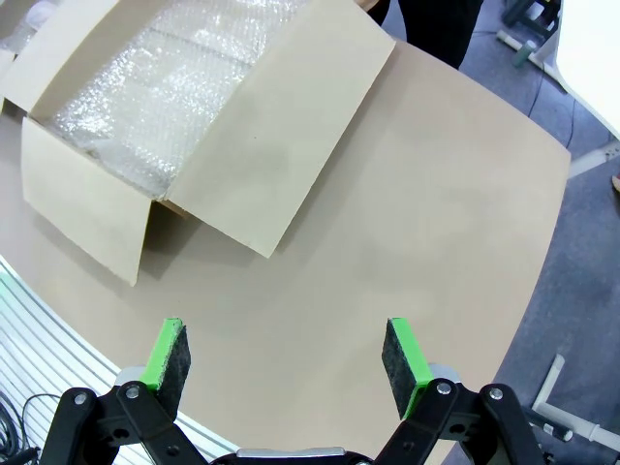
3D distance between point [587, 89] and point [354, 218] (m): 0.556
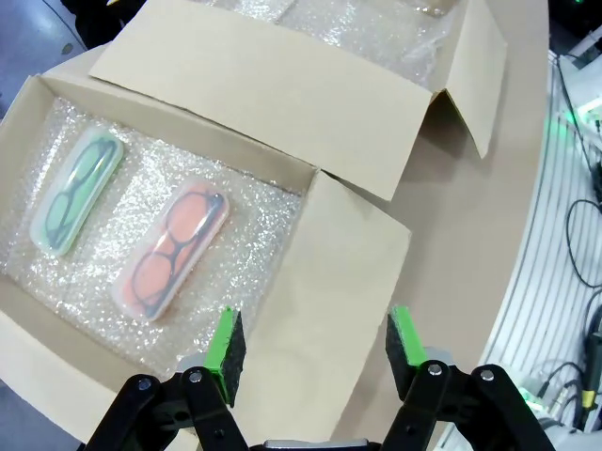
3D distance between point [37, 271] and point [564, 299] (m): 0.883
